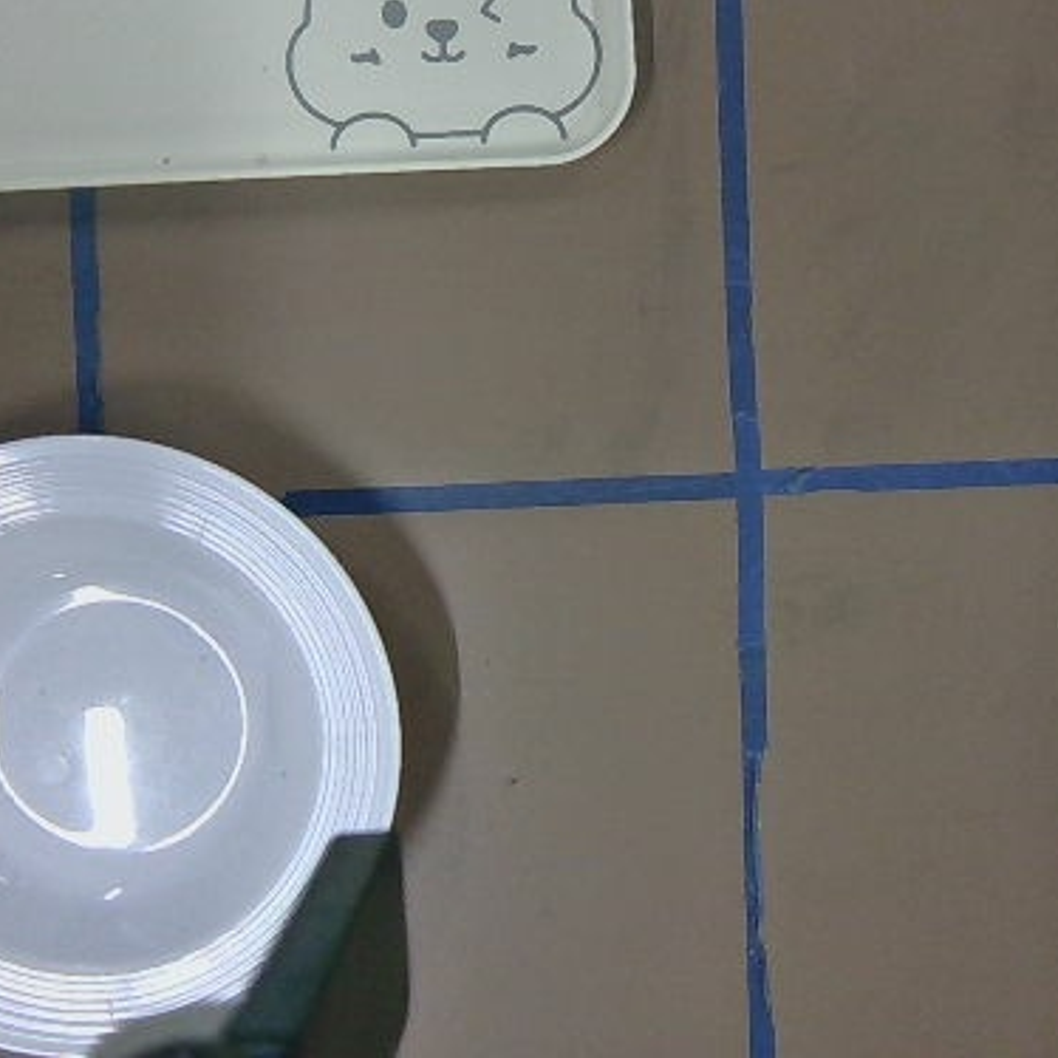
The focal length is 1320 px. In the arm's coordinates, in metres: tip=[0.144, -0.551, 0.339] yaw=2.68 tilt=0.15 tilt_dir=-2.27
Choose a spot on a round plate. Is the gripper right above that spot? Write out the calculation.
Round plate: pixel (74, 776)
Spot straight below the gripper: (702, 565)
Error right in the image ≈ -0.236 m
Error up in the image ≈ -0.074 m
Image right, in the arm's axes = (cos(yaw), sin(yaw)) = (cos(2.68), sin(2.68)) = (-0.895, 0.445)
Image up, in the arm's axes = (-sin(yaw), cos(yaw)) = (-0.445, -0.895)
Move = error right × image right + error up × image up = -0.236 × (-0.895, 0.445) + (-0.074) × (-0.445, -0.895) = (0.244, -0.039) m
Goal = tip + move = (0.144, -0.551) + (0.244, -0.039) = (0.388, -0.590) m
Distance to move = √(0.244² + (-0.039)²) = 0.247 m
Lined up (within 0.02 m)? 0.247 ≥ 0.02, so no
